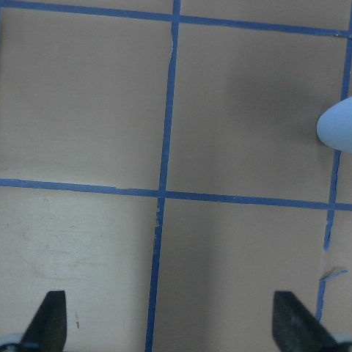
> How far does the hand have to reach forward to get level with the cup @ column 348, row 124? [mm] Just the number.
242
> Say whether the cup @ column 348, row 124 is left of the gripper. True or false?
false
